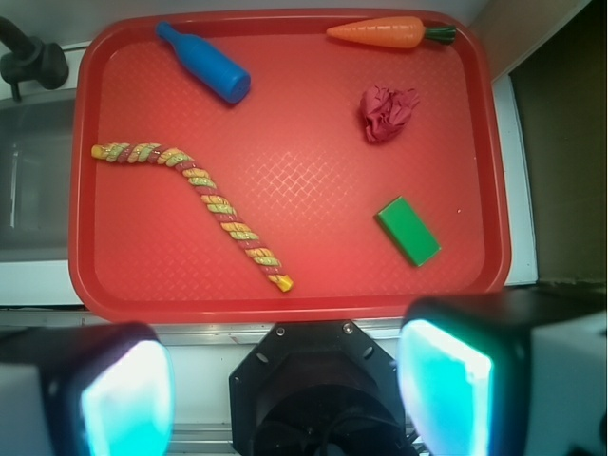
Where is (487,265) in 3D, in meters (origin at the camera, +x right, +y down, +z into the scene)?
(0.185, 0.031, 0.284)

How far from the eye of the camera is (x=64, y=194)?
294 mm

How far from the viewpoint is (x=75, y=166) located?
27.4 centimetres

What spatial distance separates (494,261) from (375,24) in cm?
25.0

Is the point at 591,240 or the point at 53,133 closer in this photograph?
the point at 591,240

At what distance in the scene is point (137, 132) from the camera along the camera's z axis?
0.952 feet

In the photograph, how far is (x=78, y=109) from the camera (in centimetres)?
28.0

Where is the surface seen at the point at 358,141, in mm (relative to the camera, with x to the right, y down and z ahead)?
(66, -86, 294)

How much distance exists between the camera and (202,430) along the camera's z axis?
0.270 meters

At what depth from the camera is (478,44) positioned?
29.3 centimetres

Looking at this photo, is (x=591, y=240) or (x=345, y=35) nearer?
(x=591, y=240)

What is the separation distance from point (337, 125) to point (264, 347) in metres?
0.211

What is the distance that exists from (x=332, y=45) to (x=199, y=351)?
12.45 inches

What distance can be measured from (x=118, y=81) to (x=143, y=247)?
16.6cm

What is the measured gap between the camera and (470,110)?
29.9 cm

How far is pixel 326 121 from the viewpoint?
0.295 m

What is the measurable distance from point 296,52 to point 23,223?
319 mm

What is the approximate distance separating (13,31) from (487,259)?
48.0 cm

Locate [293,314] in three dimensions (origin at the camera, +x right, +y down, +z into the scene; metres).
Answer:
(0.004, 0.070, 0.267)

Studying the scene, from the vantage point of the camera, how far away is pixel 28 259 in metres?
0.288
